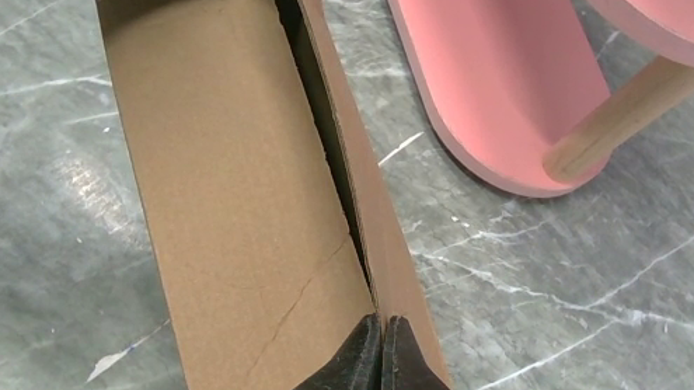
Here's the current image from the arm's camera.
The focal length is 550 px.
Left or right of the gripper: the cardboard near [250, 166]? Left.
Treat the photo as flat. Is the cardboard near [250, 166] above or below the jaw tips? Above.
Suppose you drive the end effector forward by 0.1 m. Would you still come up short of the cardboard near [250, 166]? Nope.
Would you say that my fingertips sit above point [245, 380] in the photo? Yep.
